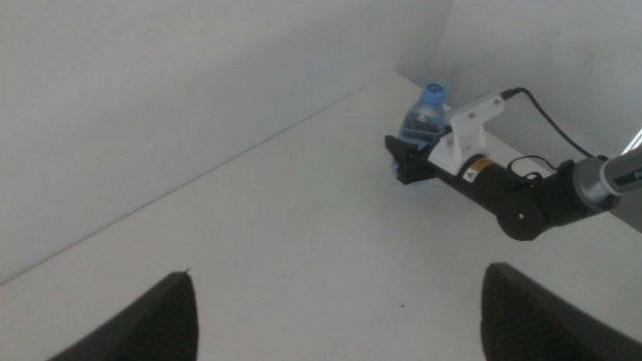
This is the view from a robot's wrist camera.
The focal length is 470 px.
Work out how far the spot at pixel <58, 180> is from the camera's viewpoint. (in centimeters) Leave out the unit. 54.8
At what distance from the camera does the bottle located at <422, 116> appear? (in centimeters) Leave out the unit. 64.6
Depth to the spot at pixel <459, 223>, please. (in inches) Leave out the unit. 27.2
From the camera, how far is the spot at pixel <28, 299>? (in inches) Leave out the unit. 22.8
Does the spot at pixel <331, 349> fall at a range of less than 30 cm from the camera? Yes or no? No.
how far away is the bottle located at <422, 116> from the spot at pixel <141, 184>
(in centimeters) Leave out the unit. 39.5
